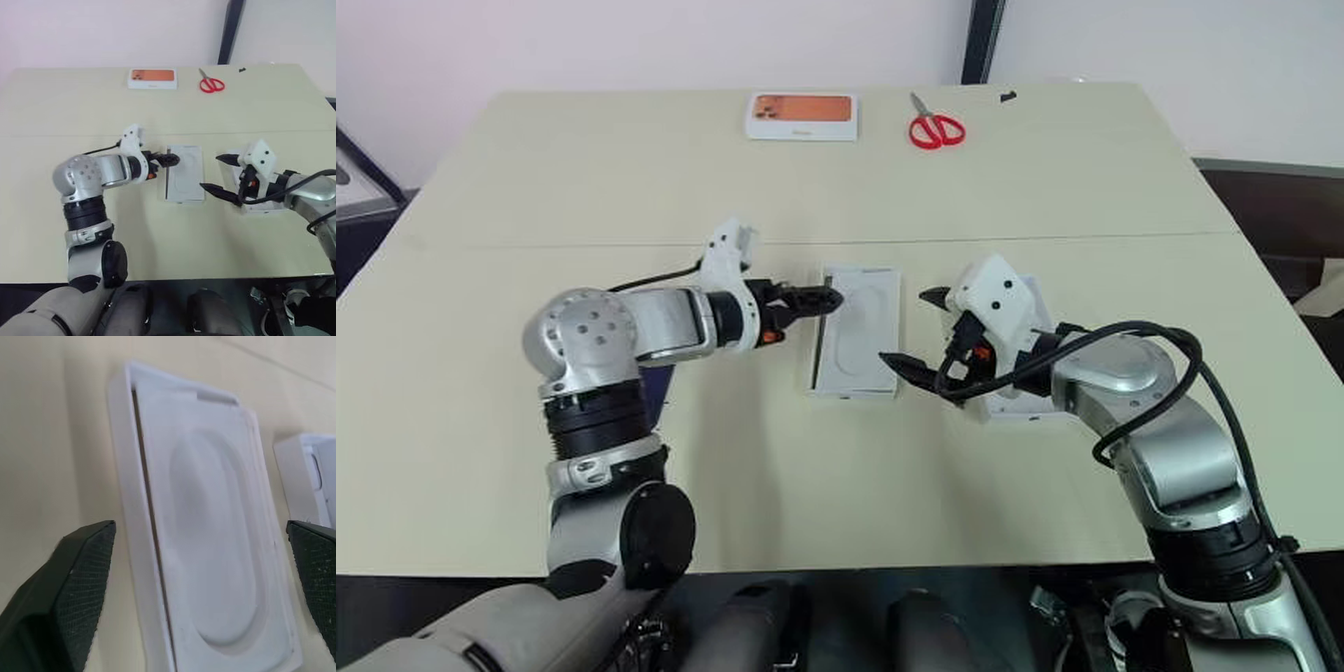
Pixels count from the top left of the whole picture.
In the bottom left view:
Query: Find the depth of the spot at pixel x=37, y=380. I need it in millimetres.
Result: 123 mm.
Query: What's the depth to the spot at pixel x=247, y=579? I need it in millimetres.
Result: 177 mm.
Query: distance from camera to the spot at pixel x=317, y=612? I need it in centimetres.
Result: 7.9 cm.
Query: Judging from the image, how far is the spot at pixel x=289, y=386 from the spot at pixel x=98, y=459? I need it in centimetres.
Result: 25.6 cm.
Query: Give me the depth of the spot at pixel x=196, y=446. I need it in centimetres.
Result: 17.2 cm.
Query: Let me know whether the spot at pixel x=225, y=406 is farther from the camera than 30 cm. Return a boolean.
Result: False
